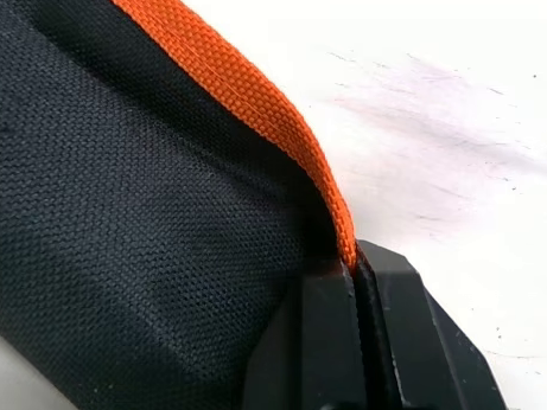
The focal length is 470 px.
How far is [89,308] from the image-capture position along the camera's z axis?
3.12 inches

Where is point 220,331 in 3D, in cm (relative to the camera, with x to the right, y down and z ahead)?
(-0.9, 2.1, 8.0)

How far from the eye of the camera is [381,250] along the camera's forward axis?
8.6 centimetres

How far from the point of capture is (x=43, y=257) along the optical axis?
0.080 meters

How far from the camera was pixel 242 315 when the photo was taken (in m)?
0.082

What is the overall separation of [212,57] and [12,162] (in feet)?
0.136

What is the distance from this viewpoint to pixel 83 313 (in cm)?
7.9

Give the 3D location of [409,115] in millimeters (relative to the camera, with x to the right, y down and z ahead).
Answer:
(44, -29, 150)

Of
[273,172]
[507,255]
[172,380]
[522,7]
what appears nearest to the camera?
[172,380]

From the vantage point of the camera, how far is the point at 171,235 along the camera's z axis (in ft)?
0.280

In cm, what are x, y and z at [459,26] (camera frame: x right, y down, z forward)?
(7.8, -7.5, 19.2)

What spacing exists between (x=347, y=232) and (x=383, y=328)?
26 mm

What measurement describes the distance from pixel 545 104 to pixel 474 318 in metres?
0.108

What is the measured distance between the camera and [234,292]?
85 millimetres

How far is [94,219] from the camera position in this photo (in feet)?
0.272

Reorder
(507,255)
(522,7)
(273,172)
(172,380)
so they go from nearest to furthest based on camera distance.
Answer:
(172,380) < (273,172) < (507,255) < (522,7)

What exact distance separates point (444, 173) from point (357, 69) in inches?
1.83

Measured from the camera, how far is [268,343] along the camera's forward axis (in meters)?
0.066

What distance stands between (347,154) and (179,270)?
0.212 ft

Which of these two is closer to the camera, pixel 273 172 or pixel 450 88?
pixel 273 172

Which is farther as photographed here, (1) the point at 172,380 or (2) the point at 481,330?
(2) the point at 481,330

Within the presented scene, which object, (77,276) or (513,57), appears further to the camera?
(513,57)

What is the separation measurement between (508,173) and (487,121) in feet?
0.077
